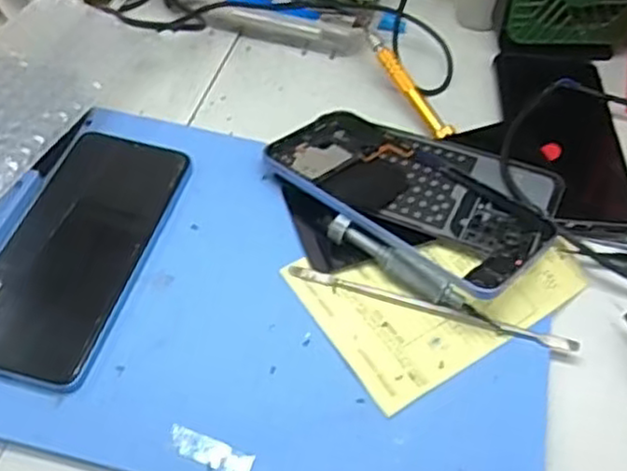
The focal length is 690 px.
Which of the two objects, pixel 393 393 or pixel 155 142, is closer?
pixel 393 393

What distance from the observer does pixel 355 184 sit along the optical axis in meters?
0.424

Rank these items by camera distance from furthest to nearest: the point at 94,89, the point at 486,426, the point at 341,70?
1. the point at 341,70
2. the point at 94,89
3. the point at 486,426

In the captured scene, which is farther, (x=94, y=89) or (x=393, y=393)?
(x=94, y=89)

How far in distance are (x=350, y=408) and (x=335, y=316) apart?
0.053 metres

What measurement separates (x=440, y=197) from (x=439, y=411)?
13.4 centimetres

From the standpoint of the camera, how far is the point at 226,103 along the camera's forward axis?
495mm

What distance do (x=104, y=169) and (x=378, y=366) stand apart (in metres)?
0.226

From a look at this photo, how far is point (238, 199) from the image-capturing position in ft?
1.419

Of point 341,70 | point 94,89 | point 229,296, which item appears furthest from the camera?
point 341,70

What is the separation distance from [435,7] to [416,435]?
0.372m

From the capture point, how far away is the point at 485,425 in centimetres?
34.5

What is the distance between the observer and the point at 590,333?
384 millimetres

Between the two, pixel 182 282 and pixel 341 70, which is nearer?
pixel 182 282

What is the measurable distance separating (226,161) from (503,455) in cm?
24.4

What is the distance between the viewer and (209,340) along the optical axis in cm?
37.2

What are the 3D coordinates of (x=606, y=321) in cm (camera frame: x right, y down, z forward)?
(16.6, 4.9, 38.8)

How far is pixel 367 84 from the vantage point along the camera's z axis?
512 millimetres

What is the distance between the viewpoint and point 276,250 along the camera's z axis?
1.340 feet

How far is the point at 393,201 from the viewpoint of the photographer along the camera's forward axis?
419mm

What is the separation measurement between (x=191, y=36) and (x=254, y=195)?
16.6 centimetres

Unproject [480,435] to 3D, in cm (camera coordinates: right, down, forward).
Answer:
(8.3, 9.8, 34.2)

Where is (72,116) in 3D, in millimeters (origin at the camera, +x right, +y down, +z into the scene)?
(-143, -70, 416)
